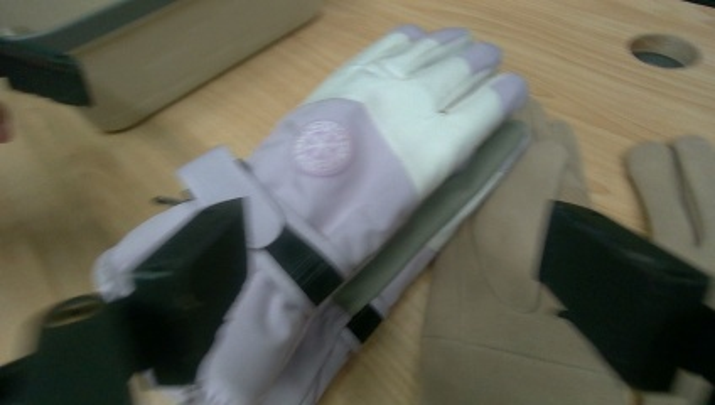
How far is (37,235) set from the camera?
0.248 metres

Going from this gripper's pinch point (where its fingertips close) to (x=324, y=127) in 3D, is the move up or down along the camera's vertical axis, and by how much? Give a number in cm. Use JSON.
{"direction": "up", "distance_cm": 4.0}

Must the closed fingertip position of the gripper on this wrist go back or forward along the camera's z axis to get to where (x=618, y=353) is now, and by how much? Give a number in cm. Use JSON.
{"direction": "back", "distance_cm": 4.5}

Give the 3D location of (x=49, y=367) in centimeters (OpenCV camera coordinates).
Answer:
(-4.1, 2.2, 4.9)

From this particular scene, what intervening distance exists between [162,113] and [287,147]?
0.686ft

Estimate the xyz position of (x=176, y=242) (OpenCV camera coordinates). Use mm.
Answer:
(-35, 8, 70)

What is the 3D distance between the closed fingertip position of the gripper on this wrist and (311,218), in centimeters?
4.7

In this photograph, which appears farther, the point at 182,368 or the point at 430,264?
the point at 430,264

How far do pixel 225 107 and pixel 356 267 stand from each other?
0.219 metres

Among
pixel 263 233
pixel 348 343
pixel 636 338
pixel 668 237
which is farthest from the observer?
pixel 668 237

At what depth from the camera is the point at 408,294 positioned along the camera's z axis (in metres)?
0.200

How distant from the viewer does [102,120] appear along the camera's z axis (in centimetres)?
29.0

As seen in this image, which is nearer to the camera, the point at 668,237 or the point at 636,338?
the point at 636,338

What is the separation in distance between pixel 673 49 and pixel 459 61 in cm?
23.7

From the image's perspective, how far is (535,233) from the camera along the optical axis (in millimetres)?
213

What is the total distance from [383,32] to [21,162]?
1.079 ft

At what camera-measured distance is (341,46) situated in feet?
1.133

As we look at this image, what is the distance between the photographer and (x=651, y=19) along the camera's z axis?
12.71 inches

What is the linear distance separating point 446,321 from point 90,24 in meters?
0.289

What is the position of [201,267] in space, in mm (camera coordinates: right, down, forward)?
(-28, 12, 67)

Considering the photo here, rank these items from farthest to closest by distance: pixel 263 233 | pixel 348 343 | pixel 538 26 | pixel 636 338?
pixel 538 26
pixel 348 343
pixel 263 233
pixel 636 338

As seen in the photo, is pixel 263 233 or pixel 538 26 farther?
pixel 538 26

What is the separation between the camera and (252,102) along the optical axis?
1.018 feet

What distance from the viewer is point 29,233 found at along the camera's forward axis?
250 mm

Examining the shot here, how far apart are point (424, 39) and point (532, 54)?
6.30 inches

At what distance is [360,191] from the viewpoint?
0.159 m

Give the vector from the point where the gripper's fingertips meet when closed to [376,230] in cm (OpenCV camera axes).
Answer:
(0.0, 0.5, 4.4)
